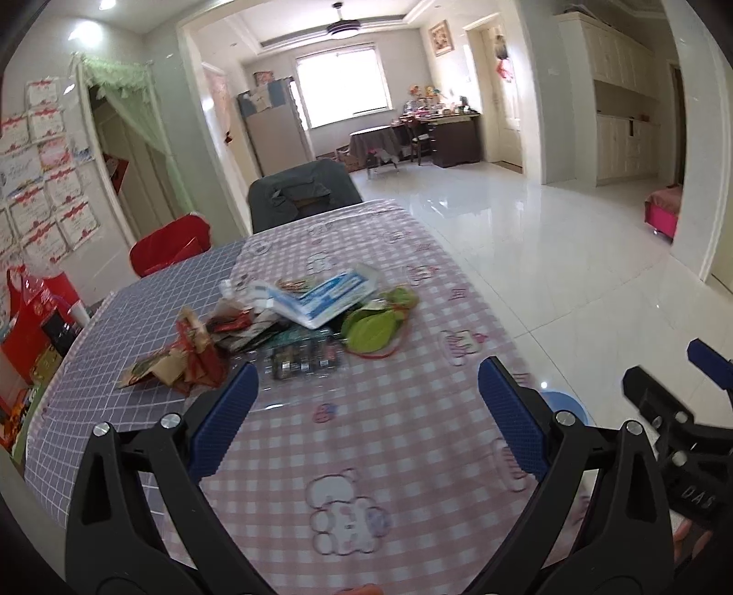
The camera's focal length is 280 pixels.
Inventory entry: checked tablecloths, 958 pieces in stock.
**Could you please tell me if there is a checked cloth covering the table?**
Yes, the table is covered with a checked cloth.

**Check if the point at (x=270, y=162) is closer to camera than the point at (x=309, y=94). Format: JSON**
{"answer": true}

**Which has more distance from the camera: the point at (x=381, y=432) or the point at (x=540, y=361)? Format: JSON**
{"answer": "point at (x=540, y=361)"}

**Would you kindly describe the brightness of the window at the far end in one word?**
Overexposed

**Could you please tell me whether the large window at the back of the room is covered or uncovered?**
Uncovered

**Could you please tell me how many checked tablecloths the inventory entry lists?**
The entry lists 958 pieces.

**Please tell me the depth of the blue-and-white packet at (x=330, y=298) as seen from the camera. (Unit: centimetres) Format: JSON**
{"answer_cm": 38.9}

